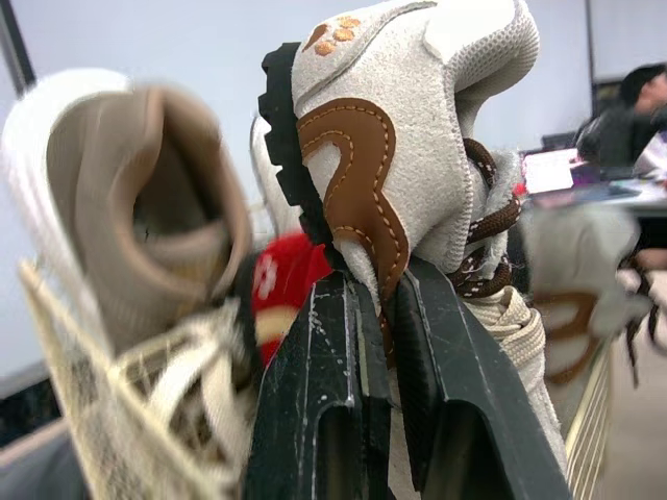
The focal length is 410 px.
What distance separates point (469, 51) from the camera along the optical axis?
0.09 m

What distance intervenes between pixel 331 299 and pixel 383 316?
1.4 cm

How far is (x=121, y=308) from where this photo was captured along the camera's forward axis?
16.1 centimetres

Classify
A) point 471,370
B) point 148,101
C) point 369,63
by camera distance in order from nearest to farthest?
point 471,370, point 369,63, point 148,101

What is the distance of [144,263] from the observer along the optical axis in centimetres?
15.9

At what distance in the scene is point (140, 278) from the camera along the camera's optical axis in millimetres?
158

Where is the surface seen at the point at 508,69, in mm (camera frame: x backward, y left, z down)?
(-94, -39, -41)

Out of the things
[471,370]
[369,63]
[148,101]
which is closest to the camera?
[471,370]

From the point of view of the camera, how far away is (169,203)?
194 millimetres

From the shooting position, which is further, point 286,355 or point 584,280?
point 584,280

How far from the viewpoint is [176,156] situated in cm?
18.4

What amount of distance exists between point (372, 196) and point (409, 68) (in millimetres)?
28

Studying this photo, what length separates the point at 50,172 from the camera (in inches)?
6.31

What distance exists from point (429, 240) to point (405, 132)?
0.076 ft

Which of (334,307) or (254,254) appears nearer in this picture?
(334,307)

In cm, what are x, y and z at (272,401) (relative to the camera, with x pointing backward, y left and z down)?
(-6.1, 1.0, 2.3)

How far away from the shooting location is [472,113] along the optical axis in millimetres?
99

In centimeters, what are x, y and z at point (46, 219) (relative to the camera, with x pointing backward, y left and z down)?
(-16.3, 11.8, -1.1)

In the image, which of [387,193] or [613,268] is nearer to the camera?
[387,193]

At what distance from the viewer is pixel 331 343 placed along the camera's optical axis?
6.5 centimetres

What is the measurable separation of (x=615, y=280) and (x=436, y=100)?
18.0 centimetres

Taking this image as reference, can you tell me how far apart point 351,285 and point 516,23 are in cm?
6.7

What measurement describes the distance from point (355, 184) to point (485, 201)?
0.03 m
